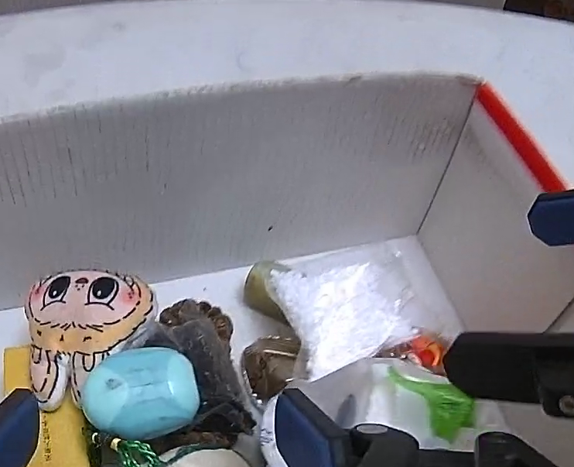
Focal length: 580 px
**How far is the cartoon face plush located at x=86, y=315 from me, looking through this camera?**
Around 19.5 centimeters.

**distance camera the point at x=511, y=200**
It's about 24.6 centimeters away.

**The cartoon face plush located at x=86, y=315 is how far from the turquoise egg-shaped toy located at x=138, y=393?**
Roughly 3.8 centimeters.

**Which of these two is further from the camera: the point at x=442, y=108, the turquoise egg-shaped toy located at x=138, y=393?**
That's the point at x=442, y=108.

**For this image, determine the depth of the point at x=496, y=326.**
About 26.8 centimeters from the camera.

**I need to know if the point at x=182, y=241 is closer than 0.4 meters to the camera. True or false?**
true

